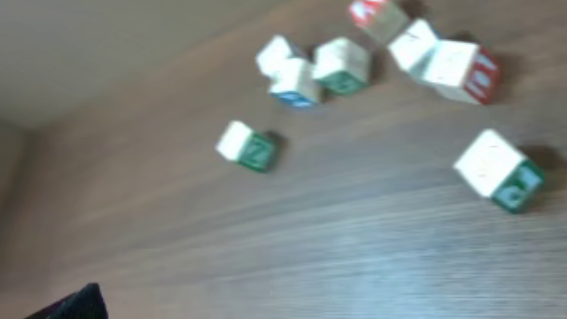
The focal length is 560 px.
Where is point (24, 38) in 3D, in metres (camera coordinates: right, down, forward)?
(-0.318, -0.153, 0.743)

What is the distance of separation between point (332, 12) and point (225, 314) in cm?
27.5

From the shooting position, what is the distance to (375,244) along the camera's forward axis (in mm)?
368

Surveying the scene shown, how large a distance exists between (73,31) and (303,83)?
14.83 inches

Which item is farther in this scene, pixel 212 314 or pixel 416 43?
pixel 212 314

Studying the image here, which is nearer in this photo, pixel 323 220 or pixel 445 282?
pixel 445 282

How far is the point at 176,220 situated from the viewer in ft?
1.863

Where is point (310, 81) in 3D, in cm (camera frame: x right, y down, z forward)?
(2.3, -6.5, 46.5)

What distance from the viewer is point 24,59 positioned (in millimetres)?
794

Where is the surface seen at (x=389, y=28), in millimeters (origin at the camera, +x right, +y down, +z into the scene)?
(83, -103, 425)

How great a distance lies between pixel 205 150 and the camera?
58.0cm

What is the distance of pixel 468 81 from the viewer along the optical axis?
328mm

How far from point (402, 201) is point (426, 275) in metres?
0.054

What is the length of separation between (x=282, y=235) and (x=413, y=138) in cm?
13.2

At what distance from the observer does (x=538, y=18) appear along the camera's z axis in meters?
0.332

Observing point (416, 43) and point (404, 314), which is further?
point (416, 43)

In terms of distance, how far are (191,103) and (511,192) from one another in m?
0.425

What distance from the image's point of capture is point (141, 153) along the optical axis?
2.244 ft

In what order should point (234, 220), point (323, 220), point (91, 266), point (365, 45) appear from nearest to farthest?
point (323, 220) < point (365, 45) < point (234, 220) < point (91, 266)

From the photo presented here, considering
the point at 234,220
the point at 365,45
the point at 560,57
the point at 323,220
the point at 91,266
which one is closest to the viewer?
the point at 560,57

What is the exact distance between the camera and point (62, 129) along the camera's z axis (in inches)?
36.67

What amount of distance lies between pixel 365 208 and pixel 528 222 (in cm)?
12.2

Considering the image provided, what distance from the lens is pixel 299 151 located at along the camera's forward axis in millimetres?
465
